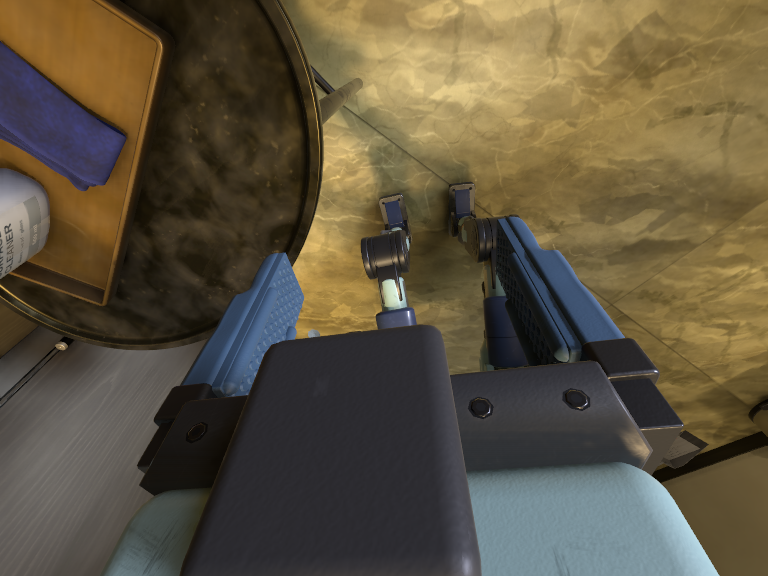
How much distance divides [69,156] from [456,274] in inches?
38.90

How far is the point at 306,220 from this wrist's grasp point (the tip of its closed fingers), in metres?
0.258

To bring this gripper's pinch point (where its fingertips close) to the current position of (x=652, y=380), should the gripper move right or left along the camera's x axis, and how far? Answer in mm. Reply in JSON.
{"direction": "right", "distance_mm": 57}

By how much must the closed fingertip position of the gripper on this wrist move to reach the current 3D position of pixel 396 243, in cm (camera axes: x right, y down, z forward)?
(1.8, -6.7, 43.9)

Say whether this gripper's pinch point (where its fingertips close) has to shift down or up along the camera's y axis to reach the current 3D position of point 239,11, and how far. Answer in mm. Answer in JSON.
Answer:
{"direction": "up", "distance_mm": 221}

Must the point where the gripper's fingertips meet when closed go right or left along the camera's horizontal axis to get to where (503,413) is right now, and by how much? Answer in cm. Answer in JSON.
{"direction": "right", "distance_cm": 1.9}

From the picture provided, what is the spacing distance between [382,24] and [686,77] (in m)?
0.719

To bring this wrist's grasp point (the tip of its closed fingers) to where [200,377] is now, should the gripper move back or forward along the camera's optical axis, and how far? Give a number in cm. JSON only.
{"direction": "back", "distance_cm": 5.8}

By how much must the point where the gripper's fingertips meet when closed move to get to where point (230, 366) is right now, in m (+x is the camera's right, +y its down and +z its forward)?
(-0.051, 0.036, -0.055)

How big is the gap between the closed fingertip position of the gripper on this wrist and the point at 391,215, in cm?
83.5

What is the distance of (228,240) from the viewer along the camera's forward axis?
16.49 inches

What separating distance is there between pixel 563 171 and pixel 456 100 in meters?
0.360

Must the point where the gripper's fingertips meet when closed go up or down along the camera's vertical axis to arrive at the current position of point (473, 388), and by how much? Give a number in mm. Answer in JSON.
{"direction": "down", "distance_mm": 33}

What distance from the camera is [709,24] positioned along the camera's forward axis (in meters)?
0.726

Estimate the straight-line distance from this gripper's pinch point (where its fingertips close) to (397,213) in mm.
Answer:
834

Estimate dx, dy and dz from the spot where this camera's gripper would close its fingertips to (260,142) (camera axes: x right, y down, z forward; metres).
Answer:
(-0.132, -0.138, 0.189)

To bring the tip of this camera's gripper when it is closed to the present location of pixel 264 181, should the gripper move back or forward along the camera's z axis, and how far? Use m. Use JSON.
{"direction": "forward", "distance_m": 0.214}

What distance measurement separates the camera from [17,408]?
761 mm

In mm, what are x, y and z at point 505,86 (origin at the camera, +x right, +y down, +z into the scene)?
(291, -483, 803)

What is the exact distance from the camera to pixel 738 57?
2.495ft
